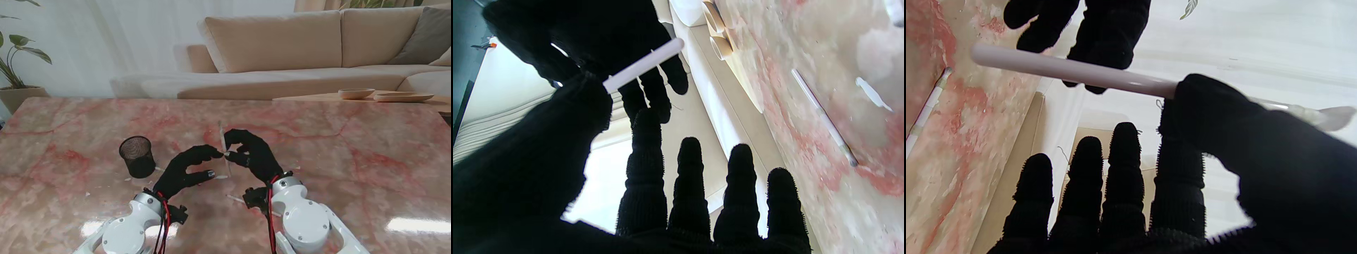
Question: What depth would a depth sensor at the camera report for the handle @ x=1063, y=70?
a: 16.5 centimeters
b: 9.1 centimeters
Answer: b

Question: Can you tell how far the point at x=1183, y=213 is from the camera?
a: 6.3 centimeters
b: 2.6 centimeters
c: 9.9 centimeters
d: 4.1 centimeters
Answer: c

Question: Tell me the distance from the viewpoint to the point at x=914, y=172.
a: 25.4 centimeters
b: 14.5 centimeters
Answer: a

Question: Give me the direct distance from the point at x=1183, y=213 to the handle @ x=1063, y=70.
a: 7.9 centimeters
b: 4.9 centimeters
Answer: a

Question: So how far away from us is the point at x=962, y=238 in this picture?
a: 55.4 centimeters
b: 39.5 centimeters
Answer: b

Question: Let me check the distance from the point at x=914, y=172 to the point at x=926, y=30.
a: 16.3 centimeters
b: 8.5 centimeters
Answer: a

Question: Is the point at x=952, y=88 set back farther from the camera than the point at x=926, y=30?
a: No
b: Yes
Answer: b

